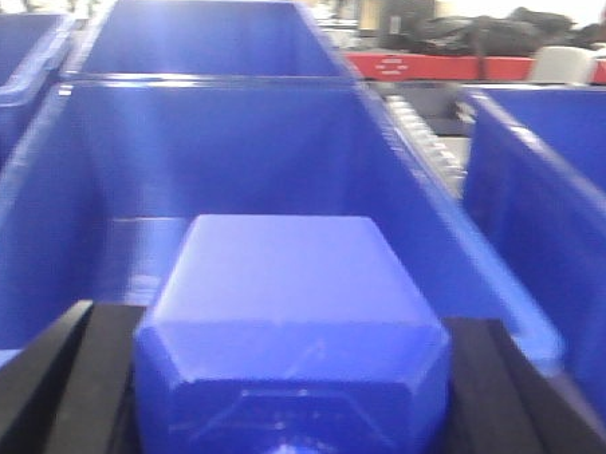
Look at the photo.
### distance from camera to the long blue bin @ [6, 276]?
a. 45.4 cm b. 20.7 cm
a. 45.4 cm

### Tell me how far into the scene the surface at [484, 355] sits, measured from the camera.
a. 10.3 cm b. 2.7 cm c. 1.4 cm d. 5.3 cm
a. 10.3 cm

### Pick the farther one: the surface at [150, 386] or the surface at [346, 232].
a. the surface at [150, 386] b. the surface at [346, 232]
b. the surface at [346, 232]

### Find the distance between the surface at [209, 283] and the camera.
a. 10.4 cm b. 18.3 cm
a. 10.4 cm

